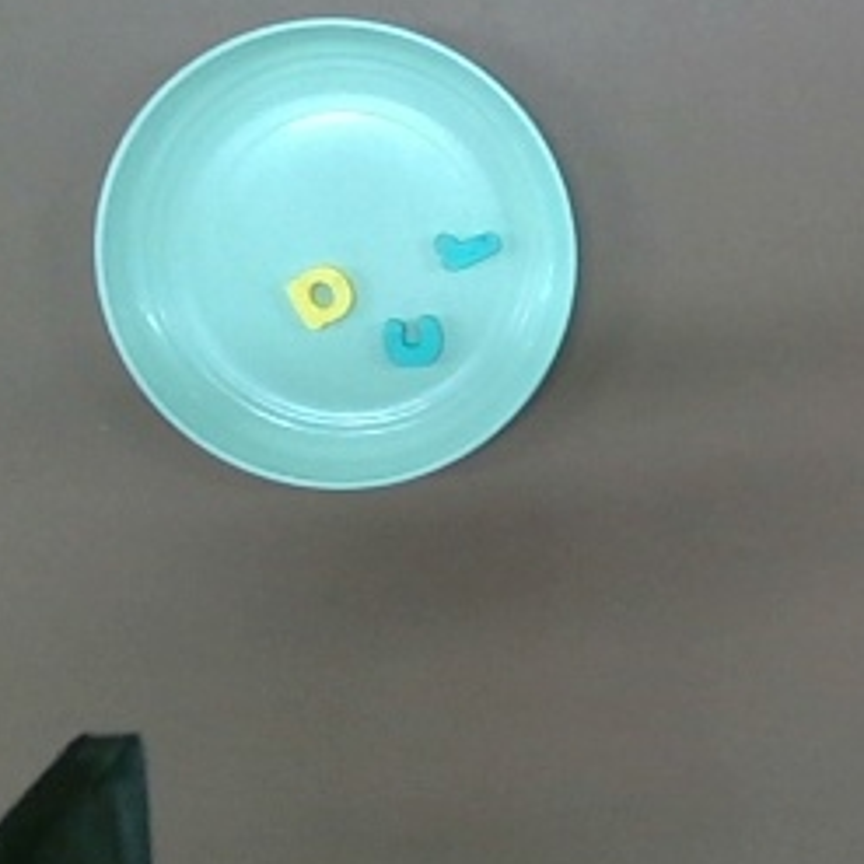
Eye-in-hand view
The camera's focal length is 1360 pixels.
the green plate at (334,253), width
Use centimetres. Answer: 19.9 centimetres
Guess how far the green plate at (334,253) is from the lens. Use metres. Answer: 0.584 metres
